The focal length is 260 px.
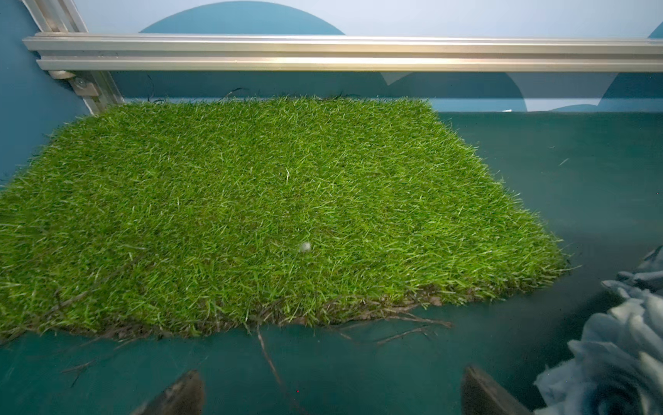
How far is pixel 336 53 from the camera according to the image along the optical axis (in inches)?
12.66

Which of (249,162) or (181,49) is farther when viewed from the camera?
(181,49)

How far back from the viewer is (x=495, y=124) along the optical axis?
359 mm

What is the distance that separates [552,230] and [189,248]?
1.013 ft

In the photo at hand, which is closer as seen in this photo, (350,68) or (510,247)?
(510,247)

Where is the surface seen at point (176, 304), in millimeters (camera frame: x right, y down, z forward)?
(-102, 60, 167)

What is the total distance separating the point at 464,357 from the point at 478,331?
2.1 cm

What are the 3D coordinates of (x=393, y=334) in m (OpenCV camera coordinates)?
(0.040, 0.077, 0.163)

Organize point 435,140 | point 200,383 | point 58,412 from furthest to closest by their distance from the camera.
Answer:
point 435,140
point 58,412
point 200,383

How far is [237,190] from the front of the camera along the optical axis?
0.790 ft

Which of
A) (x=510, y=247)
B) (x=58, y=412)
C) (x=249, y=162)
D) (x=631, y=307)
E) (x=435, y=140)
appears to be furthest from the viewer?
(x=435, y=140)

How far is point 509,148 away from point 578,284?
0.176 m

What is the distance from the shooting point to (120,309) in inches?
6.49

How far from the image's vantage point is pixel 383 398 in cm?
14.1

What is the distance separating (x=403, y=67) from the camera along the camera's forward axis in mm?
326

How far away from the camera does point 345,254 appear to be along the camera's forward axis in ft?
0.642

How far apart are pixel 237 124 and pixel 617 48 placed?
471 mm

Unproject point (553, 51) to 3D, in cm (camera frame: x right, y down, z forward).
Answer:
(26.9, -17.6, 32.5)

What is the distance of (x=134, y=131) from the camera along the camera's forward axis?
311mm

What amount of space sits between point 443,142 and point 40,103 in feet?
1.548

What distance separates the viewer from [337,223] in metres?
0.216

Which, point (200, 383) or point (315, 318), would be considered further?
point (315, 318)

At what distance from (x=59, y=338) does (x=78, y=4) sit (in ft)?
1.190
